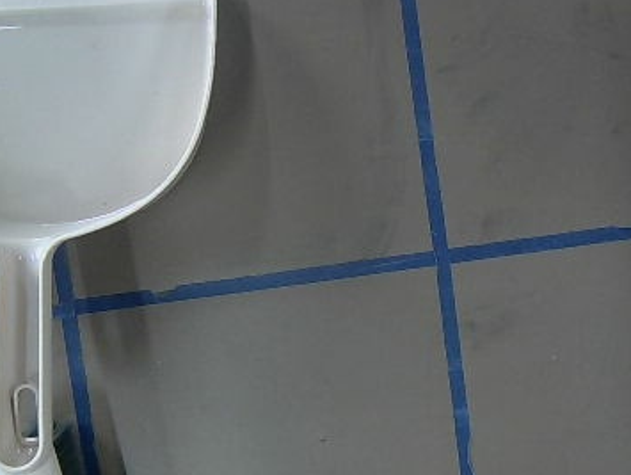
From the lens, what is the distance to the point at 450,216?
533 mm

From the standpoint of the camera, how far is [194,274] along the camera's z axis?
1.763 feet

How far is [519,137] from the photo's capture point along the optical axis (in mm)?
532

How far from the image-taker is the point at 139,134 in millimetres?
536

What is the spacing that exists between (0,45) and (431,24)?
0.270m

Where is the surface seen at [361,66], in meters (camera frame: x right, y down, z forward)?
(0.030, -0.109, 0.535)

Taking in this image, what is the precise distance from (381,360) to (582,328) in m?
0.135

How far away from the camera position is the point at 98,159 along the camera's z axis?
1.763 feet

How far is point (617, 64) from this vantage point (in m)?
0.531

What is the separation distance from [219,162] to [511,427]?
0.258 metres

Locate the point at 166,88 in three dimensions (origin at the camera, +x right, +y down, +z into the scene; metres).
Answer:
(-0.094, -0.094, 0.535)

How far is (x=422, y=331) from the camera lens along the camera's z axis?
1.747 ft

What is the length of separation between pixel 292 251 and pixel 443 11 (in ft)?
0.597

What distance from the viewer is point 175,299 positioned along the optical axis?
1.764 feet

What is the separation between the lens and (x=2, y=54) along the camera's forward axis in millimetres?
537

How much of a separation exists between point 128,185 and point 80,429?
0.528 feet

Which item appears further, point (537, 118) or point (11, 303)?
point (537, 118)

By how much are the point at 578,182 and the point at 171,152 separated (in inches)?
10.37

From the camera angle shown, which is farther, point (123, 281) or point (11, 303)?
point (123, 281)

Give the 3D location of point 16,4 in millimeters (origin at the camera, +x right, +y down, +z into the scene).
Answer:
(-184, -144, 536)
